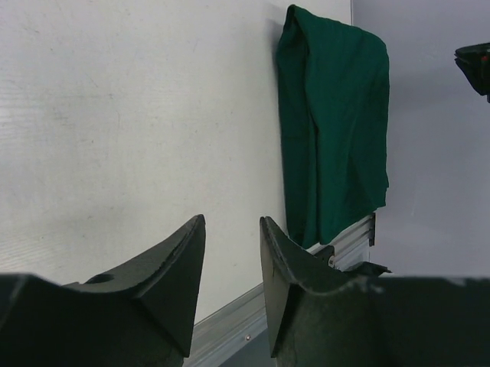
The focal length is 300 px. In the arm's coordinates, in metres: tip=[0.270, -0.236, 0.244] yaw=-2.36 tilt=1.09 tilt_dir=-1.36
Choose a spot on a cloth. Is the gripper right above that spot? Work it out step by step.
Cloth: at (332, 64)
Spot straight below the gripper: (84, 195)
Offset right in the picture ~ 0.338 m
Offset up in the picture ~ 0.196 m
Picture right, in the arm's axes = (cos(yaw), sin(yaw)) = (cos(-2.36), sin(-2.36)) = (-0.710, -0.704)
Picture up, in the arm's axes = (-sin(yaw), cos(yaw)) = (0.704, -0.710)
Move = offset right * picture right + offset up * picture up = 0.338 * (-0.710, -0.704) + 0.196 * (0.704, -0.710) = (-0.102, -0.377) m
Target = tip + move = (0.270, -0.236) + (-0.102, -0.377) = (0.168, -0.613) m
Length of the move = sqrt((-0.102)**2 + (-0.377)**2) = 0.391 m
Lined up (within 0.02 m)? 0.391 >= 0.02, so no
